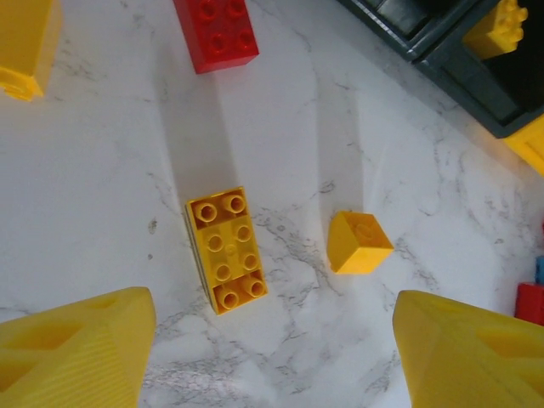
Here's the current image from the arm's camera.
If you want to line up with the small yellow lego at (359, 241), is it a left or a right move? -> Relative to my fingers, the small yellow lego at (359, 241) is on my right.
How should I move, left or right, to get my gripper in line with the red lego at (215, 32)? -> In this image, the red lego at (215, 32) sits on the gripper's left.
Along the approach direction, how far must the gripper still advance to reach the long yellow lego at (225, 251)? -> The gripper's remaining advance to be level with the long yellow lego at (225, 251) is 7.1 cm.
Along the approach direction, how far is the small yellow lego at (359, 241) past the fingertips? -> The axial distance from the jaws to the small yellow lego at (359, 241) is 10.1 cm.
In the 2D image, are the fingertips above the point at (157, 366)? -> Yes.
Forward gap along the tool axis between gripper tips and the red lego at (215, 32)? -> The forward distance from the fingertips along the gripper's axis to the red lego at (215, 32) is 11.7 cm.
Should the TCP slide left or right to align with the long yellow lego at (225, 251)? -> The long yellow lego at (225, 251) lies to the gripper's left.
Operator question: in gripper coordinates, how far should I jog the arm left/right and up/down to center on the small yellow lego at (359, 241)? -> In the gripper frame, pointing the fingers straight at the small yellow lego at (359, 241) calls for a shift of 5.2 cm right and 5.1 cm down.
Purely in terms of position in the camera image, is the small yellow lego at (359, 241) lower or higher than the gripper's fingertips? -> The small yellow lego at (359, 241) is higher in the camera image.
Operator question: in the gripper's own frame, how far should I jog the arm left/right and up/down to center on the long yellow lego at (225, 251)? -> To center the long yellow lego at (225, 251) on the tool axis, the gripper moves 2.6 cm left and 3.6 cm down.
